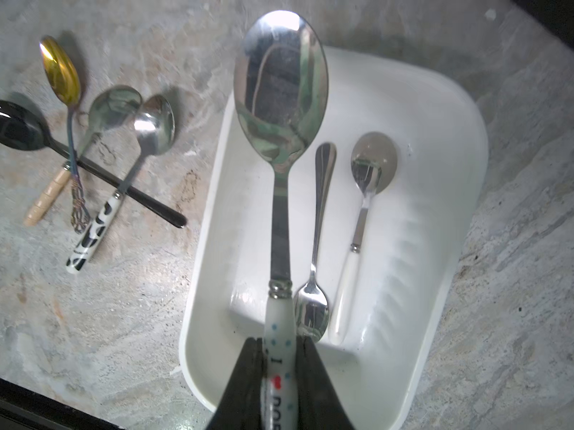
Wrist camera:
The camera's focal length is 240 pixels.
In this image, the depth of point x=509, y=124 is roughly 212 millimeters.
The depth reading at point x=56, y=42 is 209 millimeters.
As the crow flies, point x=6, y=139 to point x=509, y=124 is 456 millimeters.
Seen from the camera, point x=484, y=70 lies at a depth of 208 millimeters.
